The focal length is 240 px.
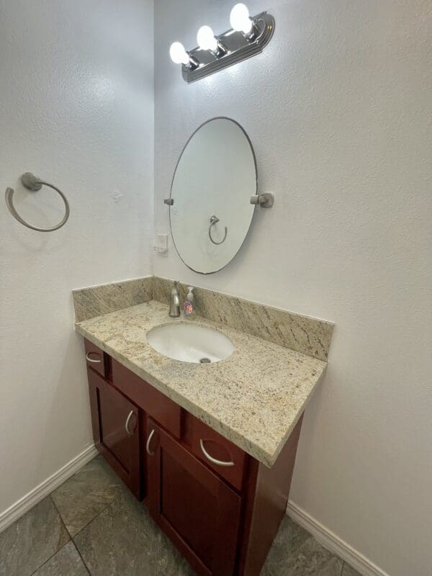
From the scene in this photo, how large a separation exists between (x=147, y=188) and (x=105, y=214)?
281 mm

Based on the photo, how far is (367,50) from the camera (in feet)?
2.19

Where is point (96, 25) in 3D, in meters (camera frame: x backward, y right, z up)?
(-0.93, -0.47, 1.04)

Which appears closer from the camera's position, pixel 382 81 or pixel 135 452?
pixel 382 81

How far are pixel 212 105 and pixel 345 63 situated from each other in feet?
1.69

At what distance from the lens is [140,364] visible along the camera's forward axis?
79cm

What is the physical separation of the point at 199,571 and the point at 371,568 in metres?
0.67

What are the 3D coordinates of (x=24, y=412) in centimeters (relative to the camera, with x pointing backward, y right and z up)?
(-100, -81, -53)

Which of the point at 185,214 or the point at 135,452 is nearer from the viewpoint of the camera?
the point at 135,452

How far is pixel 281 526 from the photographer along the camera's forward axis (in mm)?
1063

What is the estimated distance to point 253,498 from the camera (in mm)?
621

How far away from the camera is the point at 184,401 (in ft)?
2.18

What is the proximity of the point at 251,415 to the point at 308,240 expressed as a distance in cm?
60

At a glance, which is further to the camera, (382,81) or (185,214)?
(185,214)

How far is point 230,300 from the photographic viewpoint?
3.55 feet

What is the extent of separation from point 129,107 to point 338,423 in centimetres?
161

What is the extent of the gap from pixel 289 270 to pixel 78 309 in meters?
0.94

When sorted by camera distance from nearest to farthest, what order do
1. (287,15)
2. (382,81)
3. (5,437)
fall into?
(382,81), (287,15), (5,437)

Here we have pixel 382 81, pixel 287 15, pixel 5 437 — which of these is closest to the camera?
pixel 382 81

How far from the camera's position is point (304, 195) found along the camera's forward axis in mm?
827

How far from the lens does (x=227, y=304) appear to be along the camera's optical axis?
43.1 inches

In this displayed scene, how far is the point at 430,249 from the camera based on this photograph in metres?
0.64

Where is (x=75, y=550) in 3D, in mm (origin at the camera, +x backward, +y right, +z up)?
(-954, -565, -1059)
